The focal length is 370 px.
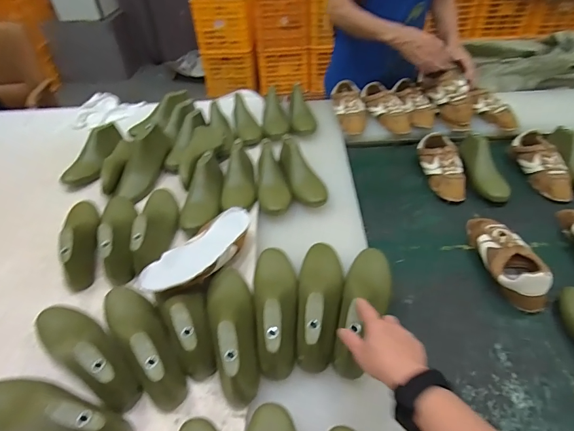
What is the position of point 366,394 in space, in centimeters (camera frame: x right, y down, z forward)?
(11.8, 26.6, 54.6)

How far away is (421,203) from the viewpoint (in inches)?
36.24

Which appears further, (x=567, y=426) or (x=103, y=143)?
(x=103, y=143)

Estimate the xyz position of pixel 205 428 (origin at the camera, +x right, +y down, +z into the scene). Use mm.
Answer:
(-109, 283, 489)

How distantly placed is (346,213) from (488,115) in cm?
62.8

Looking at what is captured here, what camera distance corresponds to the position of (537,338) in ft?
2.133

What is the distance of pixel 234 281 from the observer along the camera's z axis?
661mm

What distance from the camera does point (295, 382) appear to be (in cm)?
56.3

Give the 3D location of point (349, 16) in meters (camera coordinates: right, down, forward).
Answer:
(0.188, -0.604, 1.115)

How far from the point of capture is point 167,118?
114.7 centimetres

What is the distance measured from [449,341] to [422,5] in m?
1.088

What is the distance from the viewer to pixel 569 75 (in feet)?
4.163

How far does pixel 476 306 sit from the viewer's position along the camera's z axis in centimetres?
69.5

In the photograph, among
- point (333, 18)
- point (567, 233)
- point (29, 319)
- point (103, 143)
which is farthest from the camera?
point (333, 18)

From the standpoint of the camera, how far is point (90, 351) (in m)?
0.532

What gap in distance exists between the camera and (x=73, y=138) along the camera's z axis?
3.755 ft

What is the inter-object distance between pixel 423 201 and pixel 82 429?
2.687 ft

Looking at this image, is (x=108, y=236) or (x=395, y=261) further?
(x=395, y=261)

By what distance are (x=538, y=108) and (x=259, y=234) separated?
3.586 feet

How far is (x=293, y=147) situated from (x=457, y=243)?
0.436 meters

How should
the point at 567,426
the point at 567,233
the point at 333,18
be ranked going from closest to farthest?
the point at 567,426, the point at 567,233, the point at 333,18

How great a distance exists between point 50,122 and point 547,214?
56.89 inches

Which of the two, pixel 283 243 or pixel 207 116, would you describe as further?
pixel 207 116
